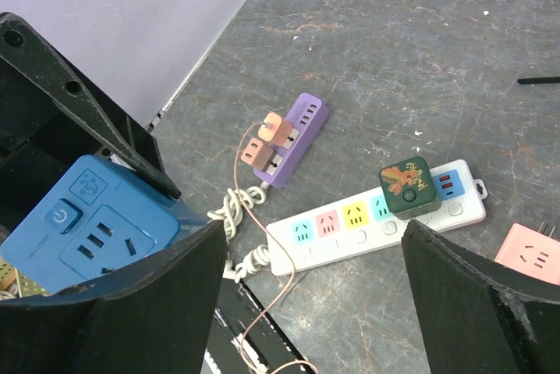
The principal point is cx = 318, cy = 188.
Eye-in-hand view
Operator: The camera defines the axes x right, y down, z forward. What's the position of the dark green cube plug relative to it in inches?
Robot: (3.9, -0.4, 15.2)
Operator: Please provide the x, y, z coordinates, in inches, of the pink adapter in a frame centered at the closed fingertips of the gripper and aligned with the camera (x right, y down, z forward).
Robot: (8.6, 2.0, 7.5)
Operator: Please state where the white power strip is relative to the camera as three numbers (x, y, z) in inches, using axes x right, y down, z forward.
Robot: (0.3, 2.6, 18.7)
Operator: hey, could you tell me where the blue cube socket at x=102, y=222 is compared to the gripper's fingertips? i'd like x, y, z in inches, with the camera's axes being x right, y down, z forward.
Robot: (-3.9, 0.0, 0.2)
